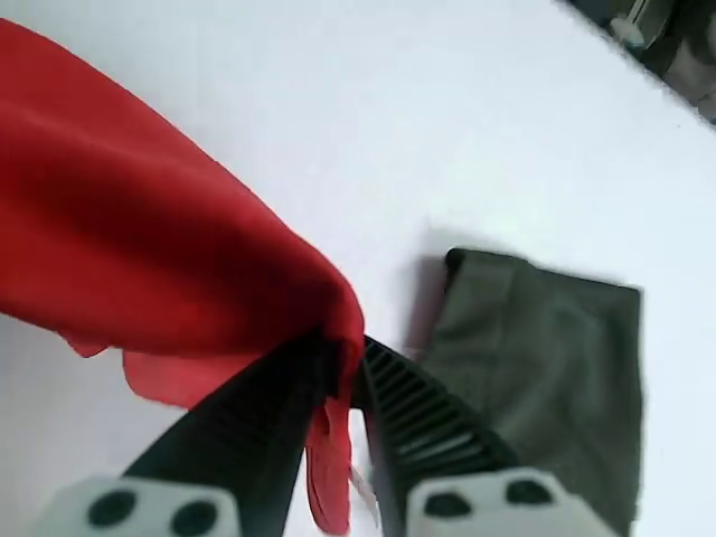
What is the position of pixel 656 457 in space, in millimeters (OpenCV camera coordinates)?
(196, 129, 346)

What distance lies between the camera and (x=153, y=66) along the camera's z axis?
29.5 cm

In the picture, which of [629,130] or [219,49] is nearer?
[219,49]

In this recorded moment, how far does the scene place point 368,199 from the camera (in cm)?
32.0

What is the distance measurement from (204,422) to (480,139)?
29.9cm

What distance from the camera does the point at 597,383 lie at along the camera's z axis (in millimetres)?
323

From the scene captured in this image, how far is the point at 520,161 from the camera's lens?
1.161ft

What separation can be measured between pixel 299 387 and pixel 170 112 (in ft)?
0.788

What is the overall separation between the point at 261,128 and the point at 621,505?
31.4 cm

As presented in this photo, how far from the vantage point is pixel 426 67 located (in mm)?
346

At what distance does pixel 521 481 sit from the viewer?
78 mm

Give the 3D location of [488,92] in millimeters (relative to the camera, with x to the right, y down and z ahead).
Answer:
(84, -124, 355)

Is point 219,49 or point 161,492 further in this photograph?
point 219,49

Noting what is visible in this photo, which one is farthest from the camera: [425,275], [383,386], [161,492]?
[425,275]

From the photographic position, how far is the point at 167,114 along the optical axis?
293 mm

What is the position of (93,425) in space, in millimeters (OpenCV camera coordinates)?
(-142, 81, 261)

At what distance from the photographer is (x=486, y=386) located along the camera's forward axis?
11.84 inches

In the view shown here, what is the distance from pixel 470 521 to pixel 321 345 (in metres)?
0.064

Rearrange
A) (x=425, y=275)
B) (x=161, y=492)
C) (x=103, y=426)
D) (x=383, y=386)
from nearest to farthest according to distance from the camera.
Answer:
(x=161, y=492), (x=383, y=386), (x=103, y=426), (x=425, y=275)

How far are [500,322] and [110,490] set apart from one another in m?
0.256

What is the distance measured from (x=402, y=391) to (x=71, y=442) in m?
0.227

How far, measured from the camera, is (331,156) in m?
0.317

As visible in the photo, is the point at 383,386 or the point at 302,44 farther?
the point at 302,44
